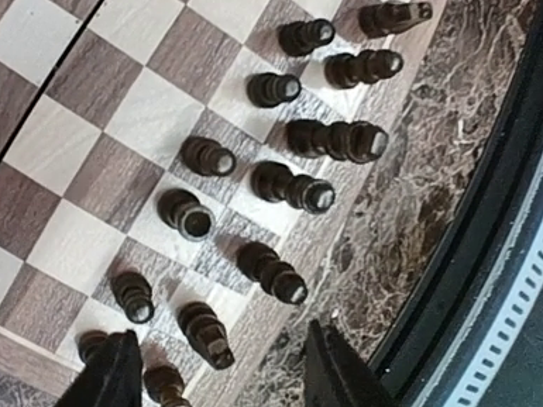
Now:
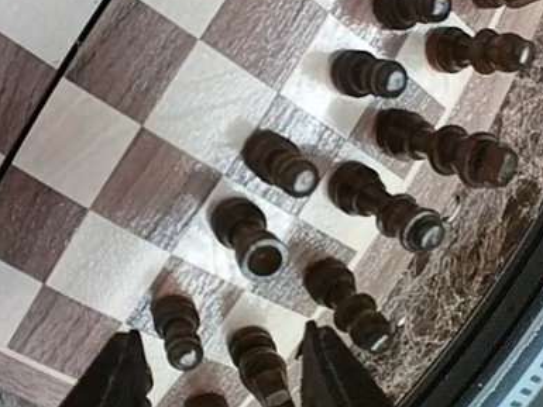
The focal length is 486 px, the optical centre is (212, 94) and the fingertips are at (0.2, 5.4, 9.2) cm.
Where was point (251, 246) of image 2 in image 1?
[185, 212]
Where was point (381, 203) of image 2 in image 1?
[287, 182]
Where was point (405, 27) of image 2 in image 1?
[304, 53]
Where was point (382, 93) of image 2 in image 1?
[283, 99]
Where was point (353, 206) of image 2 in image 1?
[269, 192]
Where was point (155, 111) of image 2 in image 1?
[113, 120]
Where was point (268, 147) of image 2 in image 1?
[198, 145]
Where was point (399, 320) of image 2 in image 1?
[333, 312]
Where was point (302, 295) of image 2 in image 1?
[238, 276]
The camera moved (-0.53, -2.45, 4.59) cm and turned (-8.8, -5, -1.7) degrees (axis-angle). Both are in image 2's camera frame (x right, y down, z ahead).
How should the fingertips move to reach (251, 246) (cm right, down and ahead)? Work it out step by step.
Match in image 1: (185, 212)
Lens distortion: small
With the camera's turn undone = (185, 212) rotated by (8.8, 5, 1.7) degrees = (225, 135)
Disparity in y = 135 - 246 = -111 px
Pixels from centre = 135 - 94 = 41 px
Depth = (focal length * move down - pixels from centre * move ahead) / disparity = (486 * (-2.45) - 41 * 4.59) / (-111) = (-1190.7 - 188.19) / (-111) = -1378.89 / (-111) = 12.4 cm
Right of the camera = (x - centre x) * depth / focal length = (251 - 212) * 12.4 / 486 = 1.0 cm
Down from the camera = (y - centre y) * depth / focal length = (246 - 94) * 12.4 / 486 = 3.9 cm
From the fingertips = (right, down, depth) - fingertips = (1.0, 3.9, 12.4) - (0.2, 5.4, 9.2) = (0.8, -1.5, 3.2) cm
Between the fingers? no
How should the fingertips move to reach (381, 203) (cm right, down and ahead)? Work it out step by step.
Match in image 1: (287, 182)
Lens distortion: large, but it has little effect on this depth
With the camera's turn undone = (287, 182) rotated by (8.8, 5, 1.7) degrees = (328, 110)
Disparity in y = 110 - 203 = -93 px
Pixels from centre = 110 - 94 = 16 px
Depth = (focal length * move down - pixels from centre * move ahead) / disparity = (486 * (-2.45) - 16 * 4.59) / (-93) = (-1190.7 - 73.44) / (-93) = -1264.14 / (-93) = 13.6 cm
Right of the camera ≈ 5.0 cm
Down from the camera ≈ 3.2 cm
From the fingertips = (right, down, depth) - fingertips = (5.0, 3.2, 13.6) - (0.2, 5.4, 9.2) = (4.8, -2.2, 4.4) cm
Between the fingers? no
